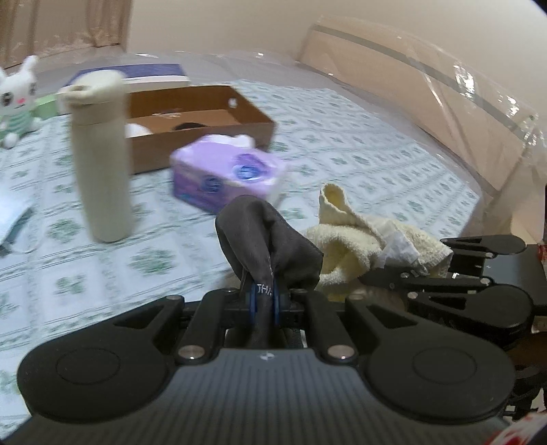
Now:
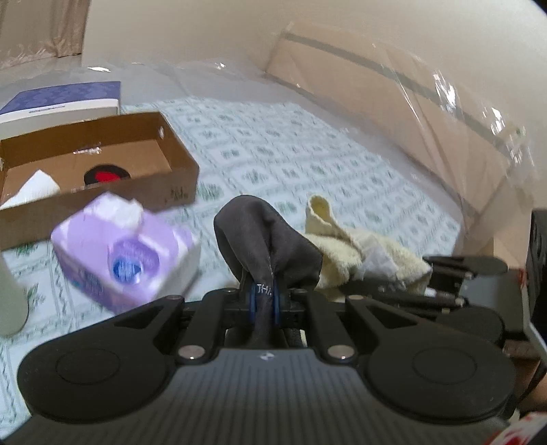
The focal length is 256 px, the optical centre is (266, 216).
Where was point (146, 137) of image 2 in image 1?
[217, 107]
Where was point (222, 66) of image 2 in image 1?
[261, 55]
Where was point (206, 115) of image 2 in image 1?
[261, 94]
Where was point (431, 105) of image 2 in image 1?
[453, 93]
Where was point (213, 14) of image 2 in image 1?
[250, 7]
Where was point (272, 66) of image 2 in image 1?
[305, 56]
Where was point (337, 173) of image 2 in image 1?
[374, 145]
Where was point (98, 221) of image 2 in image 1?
[217, 145]
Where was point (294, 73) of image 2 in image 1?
[326, 62]
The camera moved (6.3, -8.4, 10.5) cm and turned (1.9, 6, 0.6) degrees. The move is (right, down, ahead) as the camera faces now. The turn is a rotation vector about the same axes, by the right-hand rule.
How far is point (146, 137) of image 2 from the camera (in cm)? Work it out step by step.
Match in image 1: (217, 107)
Lens distortion: too large to triangulate
Estimated depth ≈ 45.6 cm
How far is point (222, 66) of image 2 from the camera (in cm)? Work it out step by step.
Match in image 1: (261, 55)
Lens distortion: too large to triangulate
Estimated depth ≈ 119.5 cm
